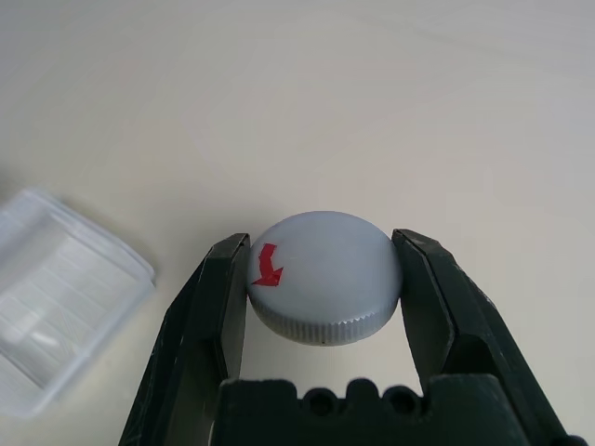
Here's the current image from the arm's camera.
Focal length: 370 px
Tell me the distance between the point at <429, 269> and the round grey cap located at <324, 268>. Give it in centimeters. Format: JSON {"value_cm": 3.0}
Tell me the distance between the point at <17, 338> and the point at <199, 426>. Give it in centimeters. Format: JSON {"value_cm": 24.2}
Identify the one closer to the camera: the point at <271, 274> or the point at <199, 426>. Format: JSON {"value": "point at <199, 426>"}
Find the distance between the round grey cap located at <324, 268> and the camera. Give it in centimeters. Format: JSON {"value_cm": 11.0}
What's the camera depth reading for the point at <17, 338> (centimeters)? Format: JSON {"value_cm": 24.5}
does the point at <519, 411> sit closer to the lens than the point at <323, 242> does
Format: JSON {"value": true}
Hey, which is nearer the camera, the point at <429, 269> or the point at <349, 242>? Format: JSON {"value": "point at <429, 269>"}
